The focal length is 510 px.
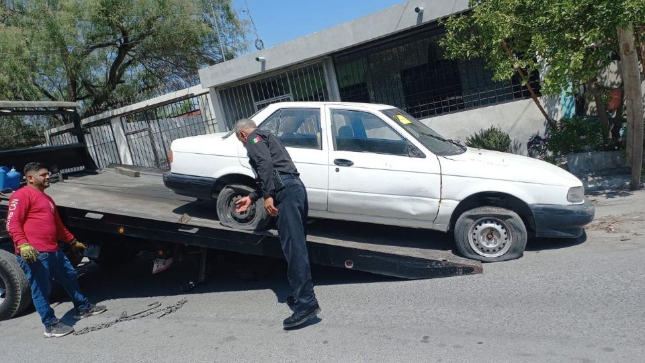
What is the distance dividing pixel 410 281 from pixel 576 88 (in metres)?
4.65

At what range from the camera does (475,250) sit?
5.46 metres

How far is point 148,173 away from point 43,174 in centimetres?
328

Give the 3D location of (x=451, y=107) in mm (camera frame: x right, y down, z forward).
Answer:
(2842, -1625, 11344)

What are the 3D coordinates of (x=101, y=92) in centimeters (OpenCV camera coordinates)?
(-796, -320, 1847)

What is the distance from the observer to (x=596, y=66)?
731 cm

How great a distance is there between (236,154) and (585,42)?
4.87 m

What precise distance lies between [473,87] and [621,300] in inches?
297

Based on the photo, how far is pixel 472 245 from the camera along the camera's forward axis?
5.45 m

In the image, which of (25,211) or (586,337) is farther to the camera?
(25,211)

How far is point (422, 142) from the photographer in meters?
5.59

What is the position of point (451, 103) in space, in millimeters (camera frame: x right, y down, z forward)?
(2848, -1724, 11312)

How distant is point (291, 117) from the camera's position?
5.88 metres

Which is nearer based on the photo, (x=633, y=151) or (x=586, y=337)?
(x=586, y=337)

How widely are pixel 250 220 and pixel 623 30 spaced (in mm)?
5769

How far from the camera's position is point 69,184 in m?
7.24

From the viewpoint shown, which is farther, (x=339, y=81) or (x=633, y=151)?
(x=339, y=81)

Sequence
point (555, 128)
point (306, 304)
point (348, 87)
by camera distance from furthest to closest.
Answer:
point (348, 87)
point (555, 128)
point (306, 304)

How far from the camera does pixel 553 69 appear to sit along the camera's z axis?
23.0 feet

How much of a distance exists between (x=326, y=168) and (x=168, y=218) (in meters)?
1.79

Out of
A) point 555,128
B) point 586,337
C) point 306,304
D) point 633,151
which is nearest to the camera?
point 586,337

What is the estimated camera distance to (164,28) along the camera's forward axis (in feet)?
55.8

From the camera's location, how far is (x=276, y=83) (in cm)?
1326
